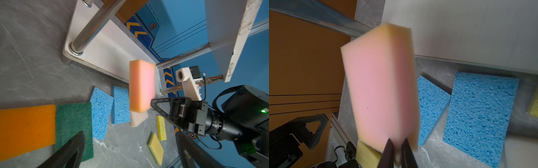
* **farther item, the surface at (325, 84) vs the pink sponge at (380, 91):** The surface at (325, 84).
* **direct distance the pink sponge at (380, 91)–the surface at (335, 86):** 57 centimetres.
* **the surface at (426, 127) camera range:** 23 centimetres.
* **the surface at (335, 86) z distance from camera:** 55 centimetres.
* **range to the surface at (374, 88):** 9 centimetres.
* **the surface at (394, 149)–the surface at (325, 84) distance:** 57 centimetres.
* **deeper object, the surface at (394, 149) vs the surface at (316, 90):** The surface at (316, 90).
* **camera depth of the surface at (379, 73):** 8 centimetres.
